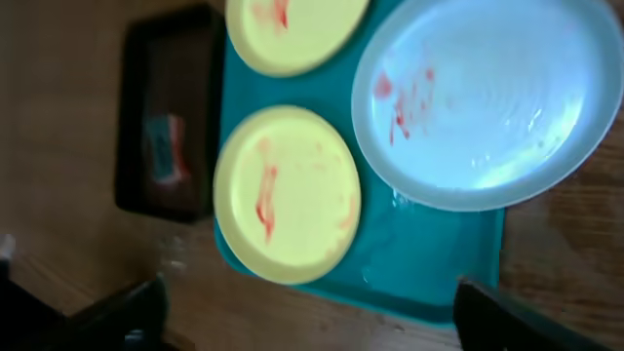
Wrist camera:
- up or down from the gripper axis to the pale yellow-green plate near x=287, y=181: down
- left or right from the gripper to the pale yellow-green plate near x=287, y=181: left
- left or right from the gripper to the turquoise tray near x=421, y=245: right
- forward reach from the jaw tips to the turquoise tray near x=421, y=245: 16.0 cm
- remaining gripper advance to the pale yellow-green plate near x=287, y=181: 24.6 cm
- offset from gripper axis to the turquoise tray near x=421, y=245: right by 10.0 cm, down by 10.4 cm
